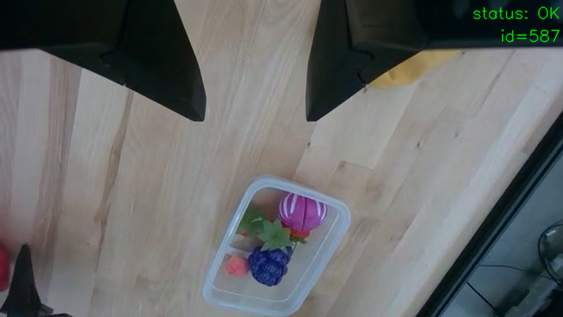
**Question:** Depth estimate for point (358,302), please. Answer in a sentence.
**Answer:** The estimated depth of point (358,302) from the camera is 44 centimetres.

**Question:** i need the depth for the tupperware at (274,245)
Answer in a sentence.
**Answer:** The camera depth at the tupperware at (274,245) is 32 centimetres.

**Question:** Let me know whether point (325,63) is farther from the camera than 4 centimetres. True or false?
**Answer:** True

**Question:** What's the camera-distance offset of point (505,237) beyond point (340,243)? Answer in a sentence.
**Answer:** The depth of point (505,237) exceeds that of point (340,243) by 131 centimetres.

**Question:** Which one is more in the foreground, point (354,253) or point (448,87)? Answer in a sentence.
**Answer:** Of the two, point (354,253) and point (448,87), the one nearest the camera is point (448,87).

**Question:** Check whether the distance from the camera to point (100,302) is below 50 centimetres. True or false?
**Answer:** True

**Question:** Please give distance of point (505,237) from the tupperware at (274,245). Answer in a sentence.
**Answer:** distance from point (505,237) to the tupperware at (274,245) is roughly 199 centimetres

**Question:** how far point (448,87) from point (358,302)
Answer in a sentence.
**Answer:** The real-world distance between point (448,87) and point (358,302) is approximately 34 centimetres.

